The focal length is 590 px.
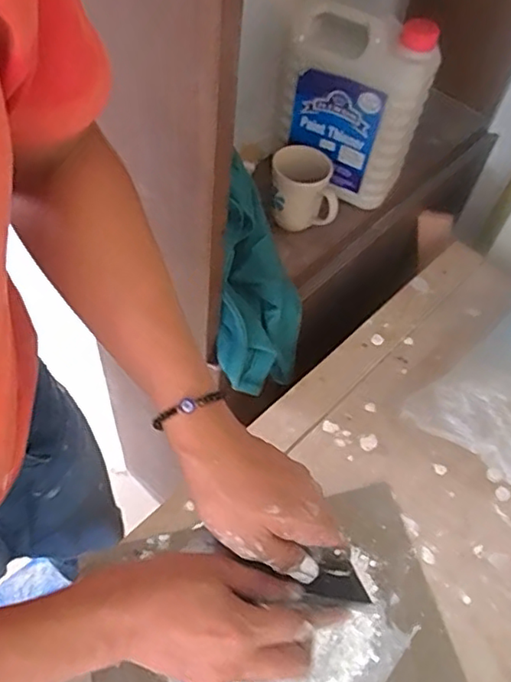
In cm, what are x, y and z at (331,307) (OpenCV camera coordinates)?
(11.7, -5.0, 90.8)

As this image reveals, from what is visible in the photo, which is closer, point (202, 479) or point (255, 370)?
point (202, 479)

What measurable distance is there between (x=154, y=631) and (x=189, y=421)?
13.2cm

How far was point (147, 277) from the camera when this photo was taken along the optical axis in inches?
16.03

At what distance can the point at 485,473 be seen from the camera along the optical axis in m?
0.675

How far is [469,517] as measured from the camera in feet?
2.101

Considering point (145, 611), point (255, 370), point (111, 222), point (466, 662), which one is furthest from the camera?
point (255, 370)

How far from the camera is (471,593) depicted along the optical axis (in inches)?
23.39

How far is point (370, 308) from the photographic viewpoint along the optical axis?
912mm

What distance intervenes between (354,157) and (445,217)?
9.73 inches

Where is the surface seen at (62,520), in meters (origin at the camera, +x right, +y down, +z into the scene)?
(-0.202, 0.190, 0.617)

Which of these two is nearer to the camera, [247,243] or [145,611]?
[145,611]

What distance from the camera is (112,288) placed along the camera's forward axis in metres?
0.408

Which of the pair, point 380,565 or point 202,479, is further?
point 380,565

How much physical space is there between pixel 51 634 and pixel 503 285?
2.424 feet

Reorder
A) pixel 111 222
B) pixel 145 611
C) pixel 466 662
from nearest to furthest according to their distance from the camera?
pixel 145 611, pixel 111 222, pixel 466 662

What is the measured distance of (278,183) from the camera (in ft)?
2.477

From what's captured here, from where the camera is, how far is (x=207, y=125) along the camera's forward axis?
1.548ft

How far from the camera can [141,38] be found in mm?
451

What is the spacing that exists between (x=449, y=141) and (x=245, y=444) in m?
0.775

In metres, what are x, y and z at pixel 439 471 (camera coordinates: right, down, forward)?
(0.211, 0.151, 0.669)

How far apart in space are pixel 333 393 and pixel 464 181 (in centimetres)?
47.5

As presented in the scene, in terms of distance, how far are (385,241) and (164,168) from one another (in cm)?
50.5
